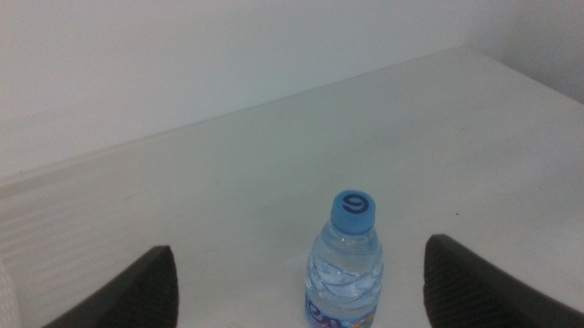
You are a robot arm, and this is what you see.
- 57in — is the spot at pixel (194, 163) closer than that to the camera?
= Yes.
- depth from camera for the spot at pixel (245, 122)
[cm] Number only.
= 68.6
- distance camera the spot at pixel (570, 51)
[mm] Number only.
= 821
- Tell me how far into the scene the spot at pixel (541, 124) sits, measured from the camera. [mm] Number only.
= 649
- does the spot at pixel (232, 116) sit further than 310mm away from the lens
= Yes.
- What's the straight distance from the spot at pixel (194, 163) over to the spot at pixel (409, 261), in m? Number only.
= 0.328
